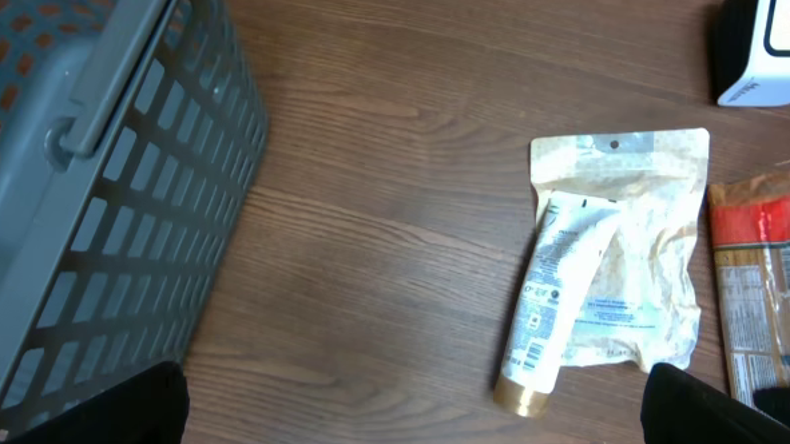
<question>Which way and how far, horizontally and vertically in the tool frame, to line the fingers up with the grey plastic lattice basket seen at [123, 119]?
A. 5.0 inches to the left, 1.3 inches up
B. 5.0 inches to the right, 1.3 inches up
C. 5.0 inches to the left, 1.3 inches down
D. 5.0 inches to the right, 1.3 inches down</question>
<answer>A</answer>
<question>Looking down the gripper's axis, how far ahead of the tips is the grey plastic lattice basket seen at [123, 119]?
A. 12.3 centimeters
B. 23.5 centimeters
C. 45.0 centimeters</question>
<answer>A</answer>
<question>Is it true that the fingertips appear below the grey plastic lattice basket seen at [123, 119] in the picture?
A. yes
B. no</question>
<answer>A</answer>
